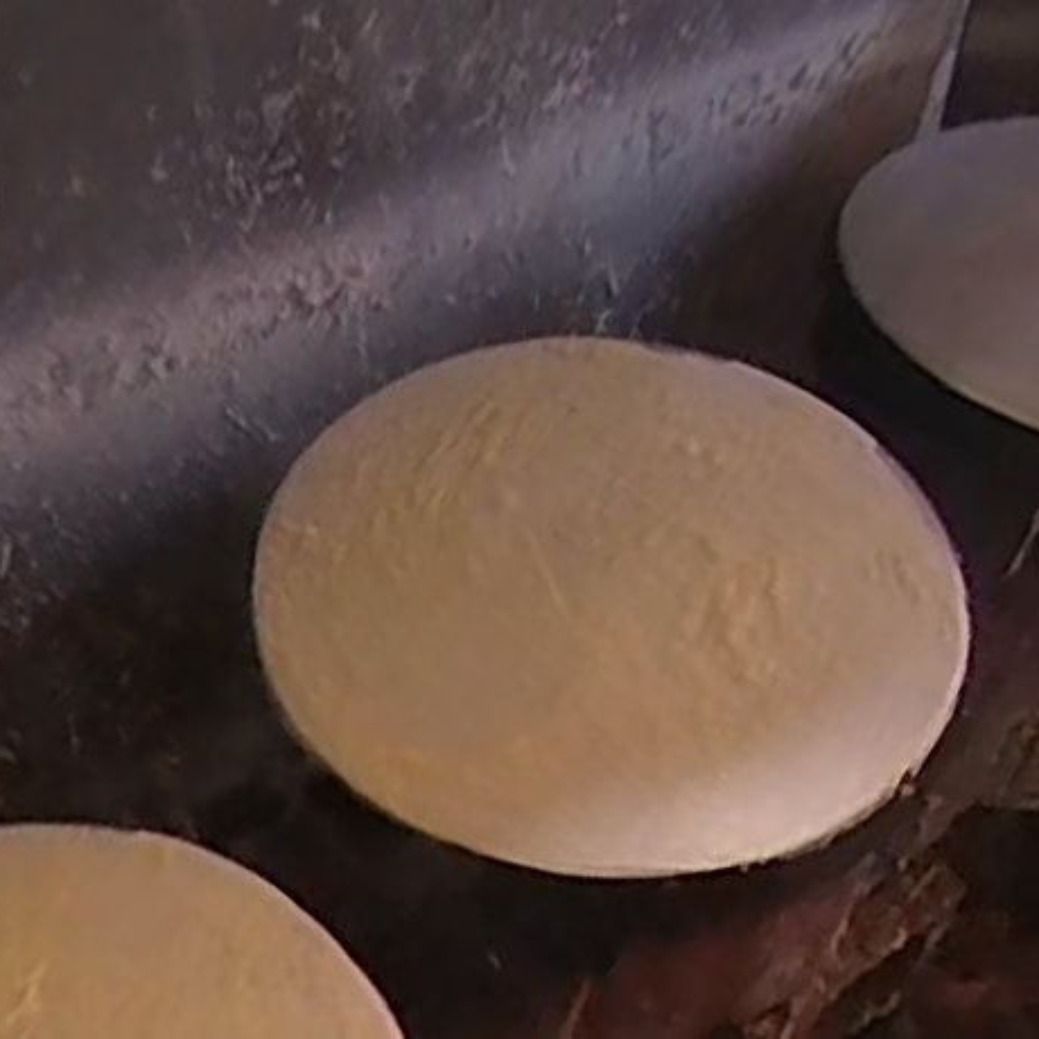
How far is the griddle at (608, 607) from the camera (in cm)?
77.7
